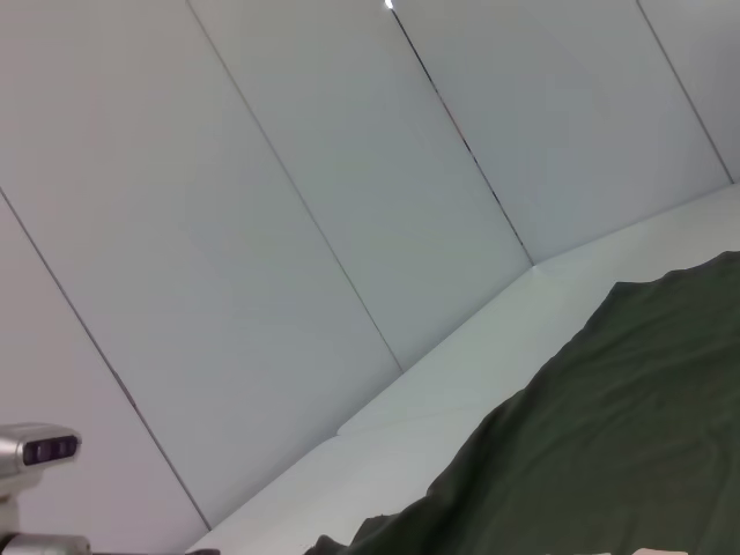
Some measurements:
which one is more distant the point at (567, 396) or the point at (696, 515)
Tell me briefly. The point at (567, 396) is deeper.
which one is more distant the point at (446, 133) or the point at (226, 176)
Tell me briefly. The point at (446, 133) is deeper.
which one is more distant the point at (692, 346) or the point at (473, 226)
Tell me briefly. The point at (473, 226) is deeper.
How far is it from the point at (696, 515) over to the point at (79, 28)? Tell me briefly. Approximately 38.2 inches.
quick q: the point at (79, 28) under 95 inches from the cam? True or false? True.
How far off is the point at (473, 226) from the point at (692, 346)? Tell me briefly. That's roughly 28.8 inches.
